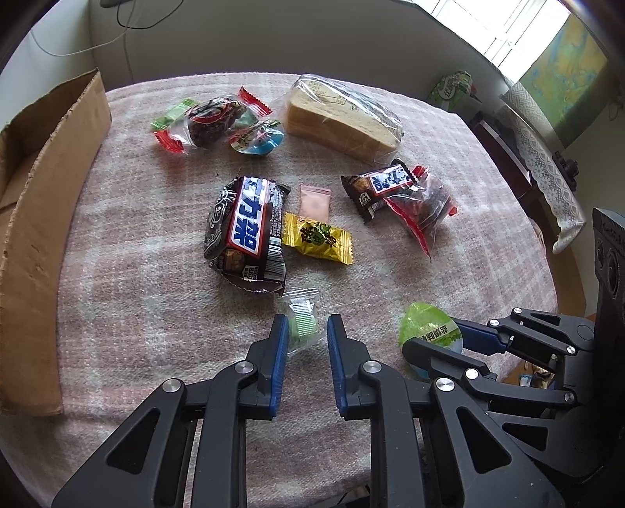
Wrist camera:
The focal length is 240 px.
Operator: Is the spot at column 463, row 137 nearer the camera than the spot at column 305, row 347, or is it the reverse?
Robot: the spot at column 305, row 347
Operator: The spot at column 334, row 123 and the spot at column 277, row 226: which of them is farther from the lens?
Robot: the spot at column 334, row 123
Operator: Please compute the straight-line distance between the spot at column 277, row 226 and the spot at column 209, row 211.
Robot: 50 millimetres
